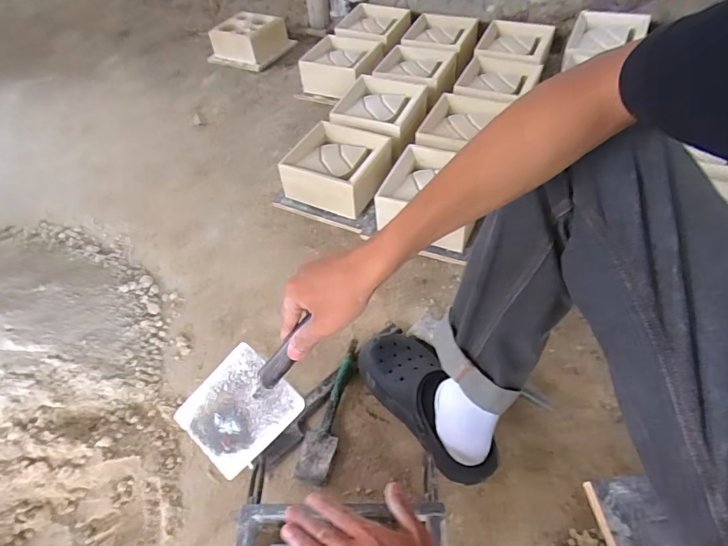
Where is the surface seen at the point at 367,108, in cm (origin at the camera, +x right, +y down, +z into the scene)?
(0.8, -42.6, 112.2)

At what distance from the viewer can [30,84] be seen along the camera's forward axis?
154.1cm

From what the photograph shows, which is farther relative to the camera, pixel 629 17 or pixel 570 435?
pixel 629 17

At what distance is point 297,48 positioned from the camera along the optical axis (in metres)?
1.580

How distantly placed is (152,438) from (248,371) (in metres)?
0.326

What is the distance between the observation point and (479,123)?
1079 millimetres

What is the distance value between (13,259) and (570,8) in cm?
188.0

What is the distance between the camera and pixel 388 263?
0.382 metres

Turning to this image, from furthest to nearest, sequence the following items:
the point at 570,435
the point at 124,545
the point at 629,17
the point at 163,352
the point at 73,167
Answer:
the point at 629,17 → the point at 73,167 → the point at 163,352 → the point at 570,435 → the point at 124,545

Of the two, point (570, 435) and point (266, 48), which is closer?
point (570, 435)

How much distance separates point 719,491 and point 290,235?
0.853m

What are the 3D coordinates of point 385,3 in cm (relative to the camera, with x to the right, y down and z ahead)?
(7.5, -94.6, 152.2)

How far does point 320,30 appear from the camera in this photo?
1636 millimetres

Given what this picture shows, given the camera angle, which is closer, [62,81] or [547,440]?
[547,440]

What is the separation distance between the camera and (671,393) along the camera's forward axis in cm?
37.5

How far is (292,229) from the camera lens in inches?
40.44

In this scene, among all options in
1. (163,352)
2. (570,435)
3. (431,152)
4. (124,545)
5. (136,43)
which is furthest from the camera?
(136,43)

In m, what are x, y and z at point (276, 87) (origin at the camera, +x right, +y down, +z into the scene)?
(-0.287, -0.607, 1.419)

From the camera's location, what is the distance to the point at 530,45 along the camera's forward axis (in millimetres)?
1413

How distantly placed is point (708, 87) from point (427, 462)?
494 millimetres

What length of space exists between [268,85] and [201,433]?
1.216 m

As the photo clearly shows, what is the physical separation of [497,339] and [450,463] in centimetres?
20.7

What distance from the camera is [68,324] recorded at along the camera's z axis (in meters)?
0.783
